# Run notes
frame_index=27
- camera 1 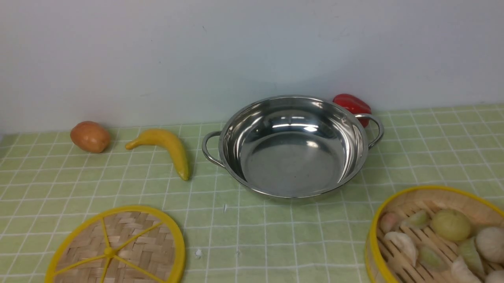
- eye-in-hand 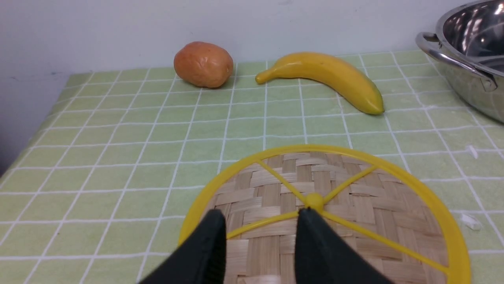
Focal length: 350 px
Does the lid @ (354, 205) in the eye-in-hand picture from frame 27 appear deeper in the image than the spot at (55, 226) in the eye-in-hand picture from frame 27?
no
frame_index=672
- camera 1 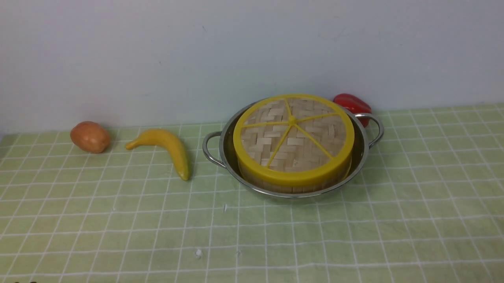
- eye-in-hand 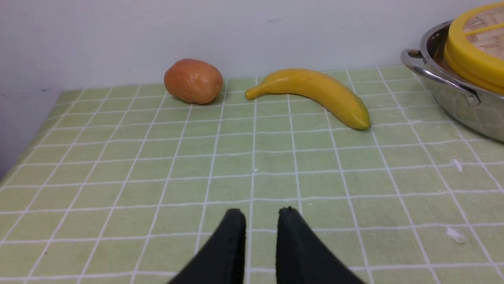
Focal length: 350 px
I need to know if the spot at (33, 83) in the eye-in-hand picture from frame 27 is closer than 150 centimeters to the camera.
yes
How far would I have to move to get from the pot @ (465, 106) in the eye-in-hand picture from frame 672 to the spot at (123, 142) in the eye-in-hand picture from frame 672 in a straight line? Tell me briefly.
Roughly 39.7 centimeters.
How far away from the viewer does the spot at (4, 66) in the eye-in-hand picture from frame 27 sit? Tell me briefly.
That's 58.0 centimeters.
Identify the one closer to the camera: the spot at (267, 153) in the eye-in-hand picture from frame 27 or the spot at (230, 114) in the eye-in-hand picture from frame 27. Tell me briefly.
The closer one is the spot at (267, 153) in the eye-in-hand picture from frame 27.
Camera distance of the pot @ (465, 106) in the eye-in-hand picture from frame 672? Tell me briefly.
The pot @ (465, 106) in the eye-in-hand picture from frame 672 sits about 37.7 centimeters away.
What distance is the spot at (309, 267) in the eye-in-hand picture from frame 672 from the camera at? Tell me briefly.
Somewhere near 8.0 centimeters.
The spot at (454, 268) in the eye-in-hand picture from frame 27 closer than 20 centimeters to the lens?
no
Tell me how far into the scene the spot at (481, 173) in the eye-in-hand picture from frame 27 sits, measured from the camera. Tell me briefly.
It's 32.9 centimeters away.
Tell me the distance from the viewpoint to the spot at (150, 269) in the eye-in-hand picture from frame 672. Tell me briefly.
29.7 centimeters from the camera.
